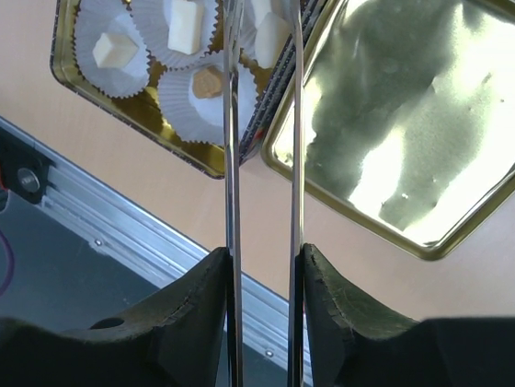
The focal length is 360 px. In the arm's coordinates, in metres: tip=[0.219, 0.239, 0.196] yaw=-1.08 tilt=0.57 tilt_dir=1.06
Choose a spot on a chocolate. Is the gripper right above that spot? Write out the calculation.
Chocolate: at (185, 25)
Going straight down, the gripper lands at: (339, 155)
Offset right in the image ~ -0.113 m
Offset up in the image ~ 0.097 m
Image right, in the arm's axes = (cos(yaw), sin(yaw)) = (cos(-1.08), sin(-1.08)) = (0.471, -0.882)
Image up, in the arm's axes = (-sin(yaw), cos(yaw)) = (0.882, 0.471)
Move = offset right * image right + offset up * image up = -0.113 * (0.471, -0.882) + 0.097 * (0.882, 0.471) = (0.032, 0.145) m
New position = tip + move = (0.219, 0.239) + (0.032, 0.145) = (0.251, 0.384) m
Distance to move = sqrt(0.032**2 + 0.145**2) = 0.148 m
Lined up (within 0.02 m)? 0.148 >= 0.02, so no
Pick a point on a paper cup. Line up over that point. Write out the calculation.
Paper cup: at (97, 20)
Going straight down, the gripper lands at: (339, 155)
Offset right in the image ~ -0.187 m
Offset up in the image ~ 0.104 m
Image right, in the arm's axes = (cos(yaw), sin(yaw)) = (cos(-1.08), sin(-1.08)) = (0.471, -0.882)
Image up, in the arm's axes = (-sin(yaw), cos(yaw)) = (0.882, 0.471)
Move = offset right * image right + offset up * image up = -0.187 * (0.471, -0.882) + 0.104 * (0.882, 0.471) = (0.004, 0.214) m
New position = tip + move = (0.219, 0.239) + (0.004, 0.214) = (0.223, 0.453) m
Distance to move = sqrt(0.004**2 + 0.214**2) = 0.214 m
Lined up to begin with (within 0.02 m)? 0.214 >= 0.02, so no
